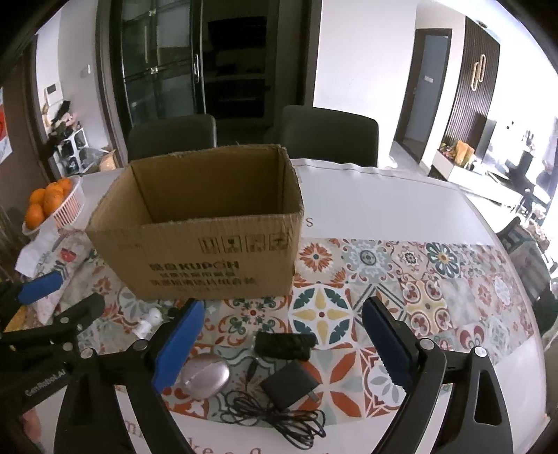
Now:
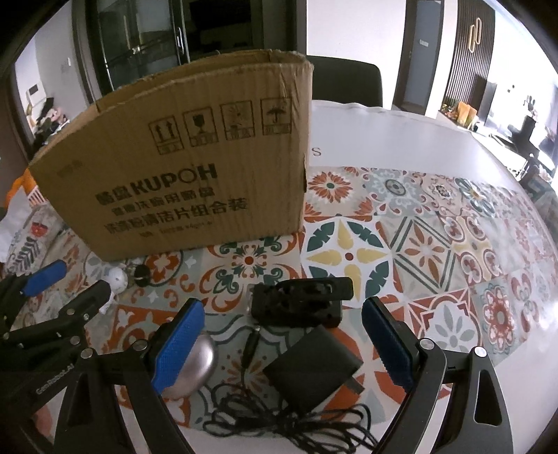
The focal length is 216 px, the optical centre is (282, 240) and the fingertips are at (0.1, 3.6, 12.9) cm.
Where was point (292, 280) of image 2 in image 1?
[280, 333]
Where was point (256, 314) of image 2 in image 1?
[257, 350]
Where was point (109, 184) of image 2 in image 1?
[161, 261]
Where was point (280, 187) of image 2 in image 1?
[277, 274]
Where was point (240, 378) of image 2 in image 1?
[244, 388]
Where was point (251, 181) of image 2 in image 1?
[260, 271]
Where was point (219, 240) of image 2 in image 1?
[233, 296]
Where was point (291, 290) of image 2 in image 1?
[279, 338]
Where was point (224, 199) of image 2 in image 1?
[241, 277]
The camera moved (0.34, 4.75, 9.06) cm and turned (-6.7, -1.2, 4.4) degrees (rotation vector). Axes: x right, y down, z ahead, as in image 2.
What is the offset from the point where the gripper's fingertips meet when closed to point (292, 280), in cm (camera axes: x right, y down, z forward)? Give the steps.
In image 1: (280, 333)
Lens distortion: too large to triangulate
Depth ≈ 13.7 cm
Right of the camera = (x - centre x) · depth / focal length = (292 - 282) · 13.7 / 216 = 0.6 cm
Down from the camera = (y - centre y) · depth / focal length = (280 - 240) · 13.7 / 216 = 2.5 cm
Offset = (right, down, depth) - fingertips = (0.6, 2.5, 13.7) - (0.1, 3.6, 12.9) = (0.5, -1.1, 0.8) cm
Between the fingers? maybe
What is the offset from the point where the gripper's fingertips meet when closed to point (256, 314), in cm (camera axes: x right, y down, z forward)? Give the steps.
In image 1: (257, 350)
Lens distortion: too large to triangulate
Depth ≈ 14.3 cm
Right of the camera ≈ -1.8 cm
Down from the camera ≈ 5.2 cm
Offset = (right, down, depth) - fingertips = (-1.8, 5.2, 14.3) - (0.1, 3.6, 12.9) = (-1.9, 1.6, 1.4) cm
Between the fingers? no
